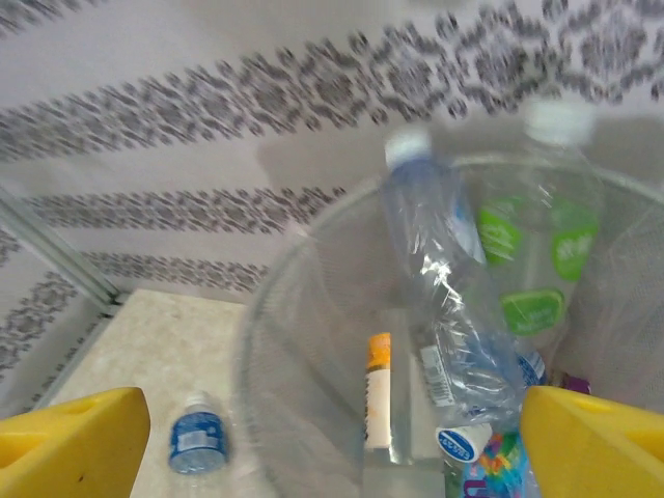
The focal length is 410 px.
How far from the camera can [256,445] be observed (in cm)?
19.8

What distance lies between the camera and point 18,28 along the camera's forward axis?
0.38 m

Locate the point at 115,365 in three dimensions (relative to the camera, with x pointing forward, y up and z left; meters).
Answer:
(0.669, -0.186, 0.358)

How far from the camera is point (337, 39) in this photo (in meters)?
0.28

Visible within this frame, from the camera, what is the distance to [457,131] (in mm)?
303

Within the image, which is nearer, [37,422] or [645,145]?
[37,422]

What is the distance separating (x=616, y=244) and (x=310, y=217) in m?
0.28

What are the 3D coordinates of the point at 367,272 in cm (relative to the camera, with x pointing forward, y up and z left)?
(34.0, -1.6, -2.9)

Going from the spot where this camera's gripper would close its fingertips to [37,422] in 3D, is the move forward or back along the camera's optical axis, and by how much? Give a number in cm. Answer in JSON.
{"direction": "back", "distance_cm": 2.1}

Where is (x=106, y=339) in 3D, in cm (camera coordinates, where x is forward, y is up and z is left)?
(72.1, -15.4, 40.2)

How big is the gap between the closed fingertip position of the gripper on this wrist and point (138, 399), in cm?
4.4

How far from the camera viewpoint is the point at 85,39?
360mm

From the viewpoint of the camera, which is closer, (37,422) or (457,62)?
(37,422)

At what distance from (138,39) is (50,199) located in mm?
405

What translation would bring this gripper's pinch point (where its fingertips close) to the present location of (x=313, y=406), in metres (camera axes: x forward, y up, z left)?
(0.178, -0.066, 0.013)

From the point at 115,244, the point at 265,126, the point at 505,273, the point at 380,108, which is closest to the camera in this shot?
the point at 505,273

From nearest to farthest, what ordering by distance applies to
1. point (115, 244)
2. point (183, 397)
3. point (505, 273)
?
point (505, 273) < point (183, 397) < point (115, 244)

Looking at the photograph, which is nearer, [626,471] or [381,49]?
[626,471]

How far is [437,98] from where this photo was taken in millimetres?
289

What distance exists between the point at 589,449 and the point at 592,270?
25.0cm

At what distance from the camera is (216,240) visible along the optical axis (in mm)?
547

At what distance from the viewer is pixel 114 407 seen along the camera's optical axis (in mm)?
80

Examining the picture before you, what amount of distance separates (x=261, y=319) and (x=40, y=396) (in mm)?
717

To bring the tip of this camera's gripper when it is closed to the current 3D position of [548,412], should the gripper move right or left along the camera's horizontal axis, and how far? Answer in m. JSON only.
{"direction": "right", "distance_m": 0.044}

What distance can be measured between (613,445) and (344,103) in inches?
11.67

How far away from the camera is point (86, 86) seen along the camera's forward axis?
16.00 inches

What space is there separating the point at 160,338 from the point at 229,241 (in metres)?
0.26
